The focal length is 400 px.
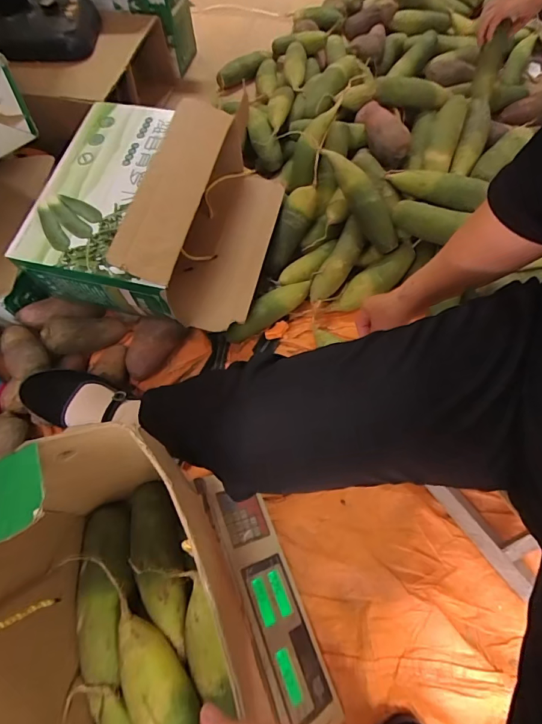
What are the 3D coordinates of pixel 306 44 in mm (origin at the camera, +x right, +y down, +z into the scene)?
(95, -852, 1033)

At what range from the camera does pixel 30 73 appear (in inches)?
33.42

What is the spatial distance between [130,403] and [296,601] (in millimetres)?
370

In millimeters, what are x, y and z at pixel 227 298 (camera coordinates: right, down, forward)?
(-79, -118, 727)

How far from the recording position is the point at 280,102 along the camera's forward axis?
0.872 meters

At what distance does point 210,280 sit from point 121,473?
39.7 centimetres

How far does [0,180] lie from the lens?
76.0cm

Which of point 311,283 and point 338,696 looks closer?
point 338,696

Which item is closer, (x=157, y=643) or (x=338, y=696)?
(x=157, y=643)

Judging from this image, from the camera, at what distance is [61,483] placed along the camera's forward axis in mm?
412

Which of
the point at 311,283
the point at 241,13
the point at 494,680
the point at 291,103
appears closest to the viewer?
the point at 494,680

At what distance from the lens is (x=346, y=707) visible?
0.538 metres

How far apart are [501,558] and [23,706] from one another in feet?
1.917

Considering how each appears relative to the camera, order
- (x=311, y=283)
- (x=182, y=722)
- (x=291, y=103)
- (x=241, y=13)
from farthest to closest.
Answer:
(x=241, y=13) → (x=291, y=103) → (x=311, y=283) → (x=182, y=722)

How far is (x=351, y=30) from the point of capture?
108.3 centimetres

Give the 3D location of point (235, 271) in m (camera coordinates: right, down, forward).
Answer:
(-0.067, -0.173, 0.752)

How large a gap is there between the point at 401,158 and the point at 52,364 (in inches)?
30.77

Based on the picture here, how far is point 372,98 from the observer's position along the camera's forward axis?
852 mm

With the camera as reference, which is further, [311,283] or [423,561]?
[311,283]

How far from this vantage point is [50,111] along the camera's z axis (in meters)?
0.840

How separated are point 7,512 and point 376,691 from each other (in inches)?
20.30

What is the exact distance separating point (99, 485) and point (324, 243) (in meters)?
0.595

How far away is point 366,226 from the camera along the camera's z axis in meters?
0.750
